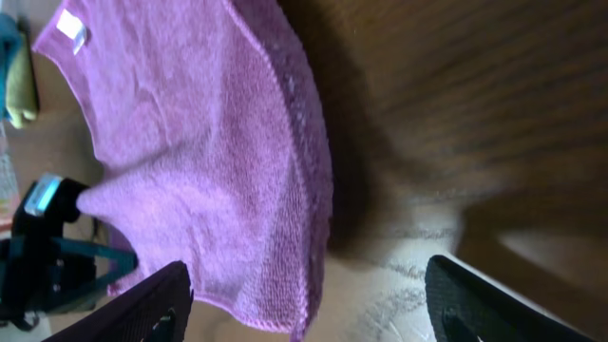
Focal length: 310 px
Turning the picture 90 degrees anticlockwise into portrait, which half would hold the purple cloth near (188, 75), the top or bottom?
bottom
To get the white tag near (70, 25) out of the picture by the longest sideways route, do I slide it left or right?
right
